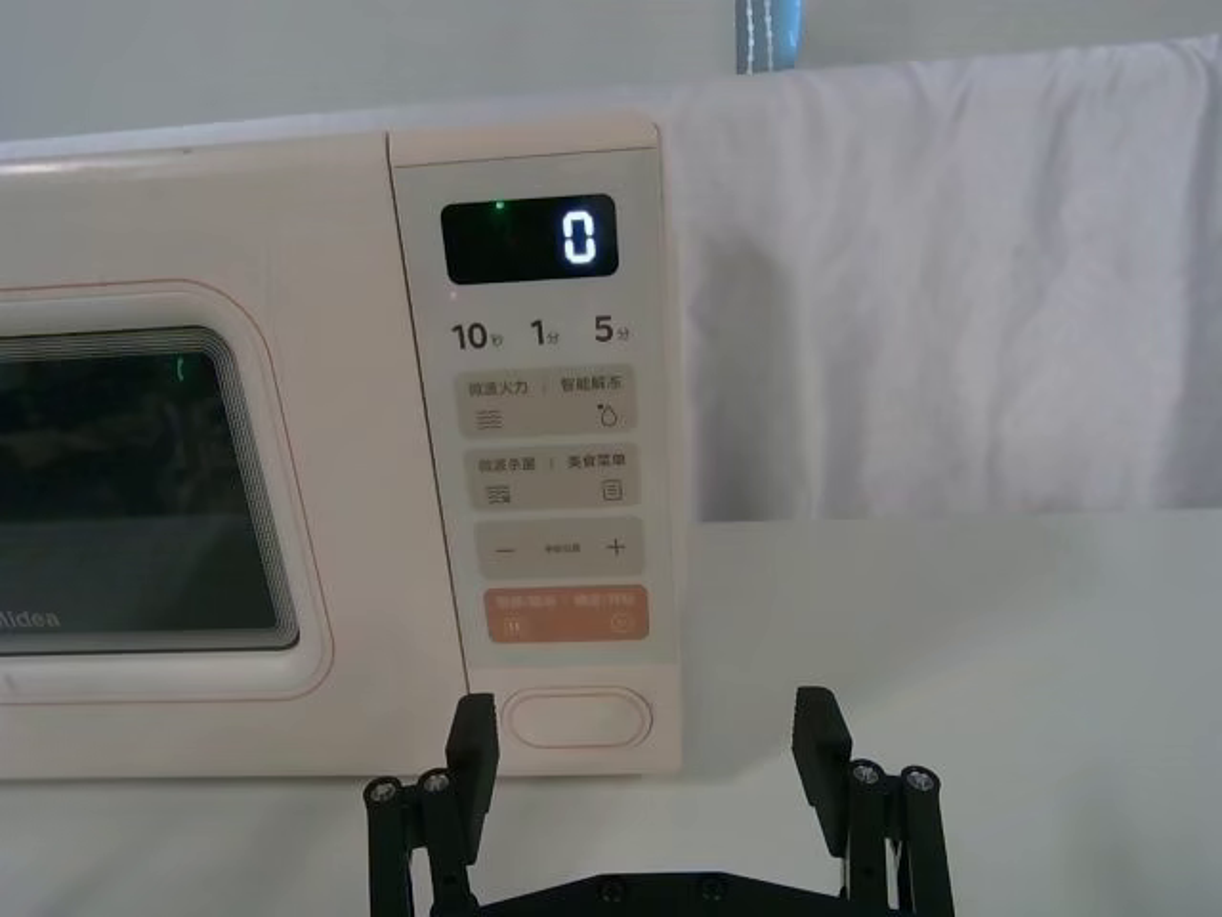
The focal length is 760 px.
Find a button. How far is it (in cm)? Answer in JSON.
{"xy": [577, 719], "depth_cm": 28.8}
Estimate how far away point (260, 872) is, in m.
0.278
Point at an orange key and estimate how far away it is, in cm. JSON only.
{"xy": [566, 616], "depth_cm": 27.2}
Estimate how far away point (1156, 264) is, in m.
0.542
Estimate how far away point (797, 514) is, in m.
0.628
